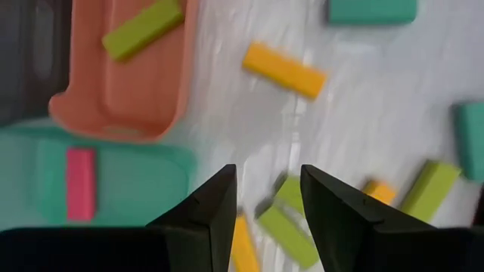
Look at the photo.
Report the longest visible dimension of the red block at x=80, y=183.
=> 3.0 inches
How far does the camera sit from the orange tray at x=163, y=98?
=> 9.8 inches
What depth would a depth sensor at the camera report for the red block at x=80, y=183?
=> 9.7 inches
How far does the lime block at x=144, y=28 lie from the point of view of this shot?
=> 8.8 inches
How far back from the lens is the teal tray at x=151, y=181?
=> 10.3 inches
